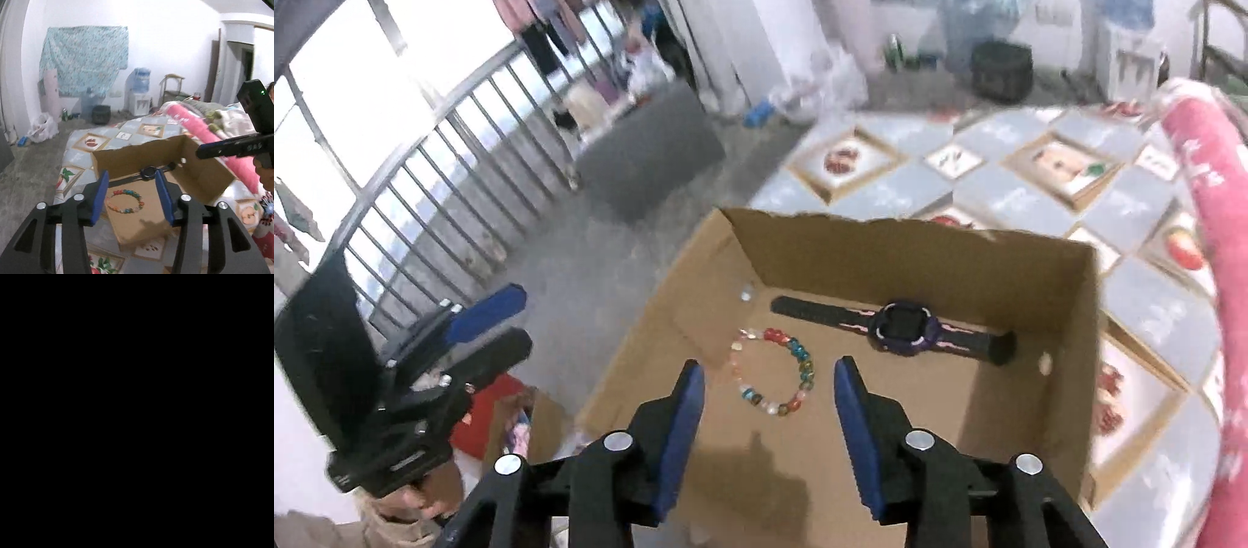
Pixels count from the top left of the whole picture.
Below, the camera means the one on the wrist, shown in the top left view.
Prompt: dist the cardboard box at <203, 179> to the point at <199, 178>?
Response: 1.6 cm

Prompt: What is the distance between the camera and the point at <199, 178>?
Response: 33.9 cm

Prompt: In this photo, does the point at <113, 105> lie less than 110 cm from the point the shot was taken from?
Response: No

